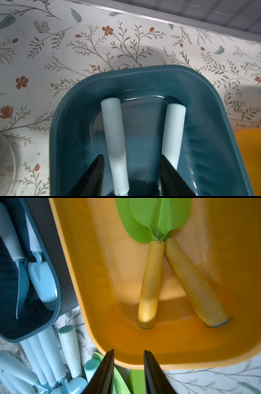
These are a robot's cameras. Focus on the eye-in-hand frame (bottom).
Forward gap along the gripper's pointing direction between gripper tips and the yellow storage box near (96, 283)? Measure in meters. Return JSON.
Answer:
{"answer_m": 0.072}
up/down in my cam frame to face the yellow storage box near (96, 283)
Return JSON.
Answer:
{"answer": "up"}
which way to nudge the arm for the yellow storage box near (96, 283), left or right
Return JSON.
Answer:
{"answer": "left"}
